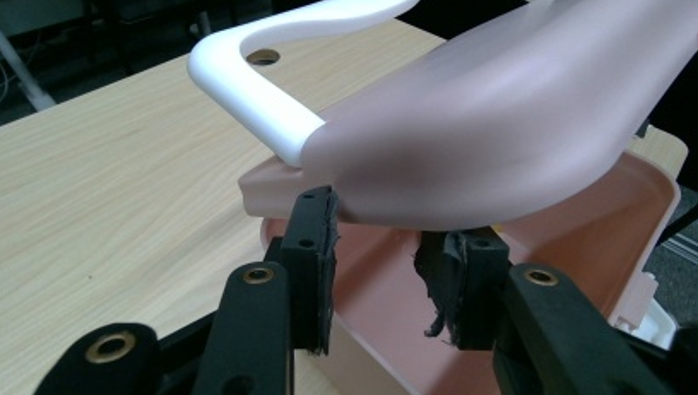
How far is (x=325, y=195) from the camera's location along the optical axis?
0.104 m

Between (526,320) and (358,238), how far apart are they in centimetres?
27.6

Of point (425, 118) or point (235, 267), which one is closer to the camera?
point (425, 118)

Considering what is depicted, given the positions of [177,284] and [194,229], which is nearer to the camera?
[177,284]

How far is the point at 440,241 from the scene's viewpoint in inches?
3.61

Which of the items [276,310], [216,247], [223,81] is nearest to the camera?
[276,310]

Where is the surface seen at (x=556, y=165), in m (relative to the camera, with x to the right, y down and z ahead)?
(0.044, -0.007, 0.079)

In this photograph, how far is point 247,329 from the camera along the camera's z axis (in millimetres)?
56

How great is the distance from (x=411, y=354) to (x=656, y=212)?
187 mm

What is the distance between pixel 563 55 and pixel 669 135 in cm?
52.0

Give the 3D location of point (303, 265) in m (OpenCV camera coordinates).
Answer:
(-0.009, 0.014, 0.075)

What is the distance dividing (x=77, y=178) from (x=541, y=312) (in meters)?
0.440

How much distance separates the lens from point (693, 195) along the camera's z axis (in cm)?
143.0

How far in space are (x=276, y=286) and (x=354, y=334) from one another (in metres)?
0.101

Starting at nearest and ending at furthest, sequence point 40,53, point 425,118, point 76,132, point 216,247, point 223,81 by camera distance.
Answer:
1. point 425,118
2. point 223,81
3. point 216,247
4. point 76,132
5. point 40,53

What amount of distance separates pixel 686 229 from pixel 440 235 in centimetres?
161.1

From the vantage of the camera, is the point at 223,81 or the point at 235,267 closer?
the point at 223,81

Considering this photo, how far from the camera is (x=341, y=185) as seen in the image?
0.113 metres

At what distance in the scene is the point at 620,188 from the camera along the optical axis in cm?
25.5

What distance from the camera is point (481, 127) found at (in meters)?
0.076

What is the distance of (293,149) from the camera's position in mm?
138

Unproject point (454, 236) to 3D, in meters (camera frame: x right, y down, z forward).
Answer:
(0.025, 0.009, 0.088)

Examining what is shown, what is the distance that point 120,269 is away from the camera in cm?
30.9
